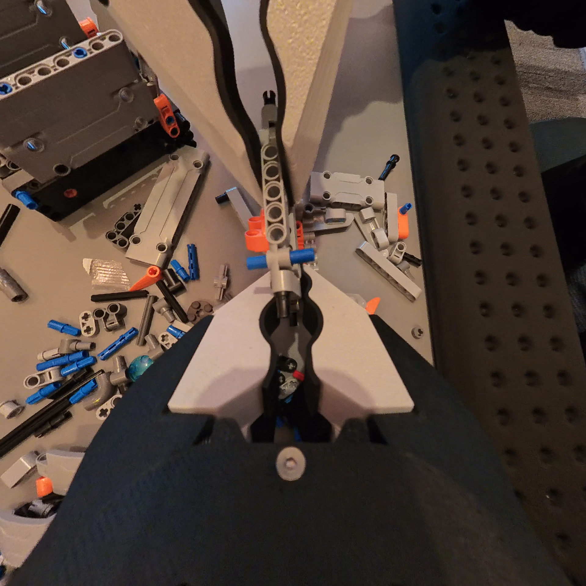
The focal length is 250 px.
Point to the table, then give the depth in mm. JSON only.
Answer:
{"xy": [364, 127], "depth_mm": 203}

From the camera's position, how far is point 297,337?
0.162 m

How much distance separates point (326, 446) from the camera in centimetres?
5.2

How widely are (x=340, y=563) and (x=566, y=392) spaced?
0.204 metres

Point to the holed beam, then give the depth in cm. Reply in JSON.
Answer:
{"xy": [273, 196], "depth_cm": 9.0}

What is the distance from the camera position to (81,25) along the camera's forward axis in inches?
5.64

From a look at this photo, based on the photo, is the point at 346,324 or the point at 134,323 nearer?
the point at 346,324

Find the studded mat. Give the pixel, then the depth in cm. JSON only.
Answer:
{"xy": [491, 253], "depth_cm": 17.0}

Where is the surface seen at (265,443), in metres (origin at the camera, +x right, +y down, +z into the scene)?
(-0.006, 0.032, 0.052)

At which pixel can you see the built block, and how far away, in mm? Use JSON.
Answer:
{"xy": [73, 127], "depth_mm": 118}

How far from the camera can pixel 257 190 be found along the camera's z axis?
9.4 centimetres

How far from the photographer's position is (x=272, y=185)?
0.085 meters

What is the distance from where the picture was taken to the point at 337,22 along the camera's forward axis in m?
0.061

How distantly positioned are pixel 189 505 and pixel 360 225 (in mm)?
178

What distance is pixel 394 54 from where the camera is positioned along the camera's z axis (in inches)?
8.72

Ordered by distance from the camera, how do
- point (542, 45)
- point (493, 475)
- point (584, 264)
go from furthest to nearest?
point (542, 45) > point (584, 264) > point (493, 475)

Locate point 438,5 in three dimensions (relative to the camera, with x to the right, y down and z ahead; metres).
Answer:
(0.126, -0.248, 0.212)

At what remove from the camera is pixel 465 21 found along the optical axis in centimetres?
21.2

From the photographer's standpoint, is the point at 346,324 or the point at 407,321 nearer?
the point at 346,324

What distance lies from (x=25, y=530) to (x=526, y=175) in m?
0.364

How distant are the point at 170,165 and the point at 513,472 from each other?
28.5 cm
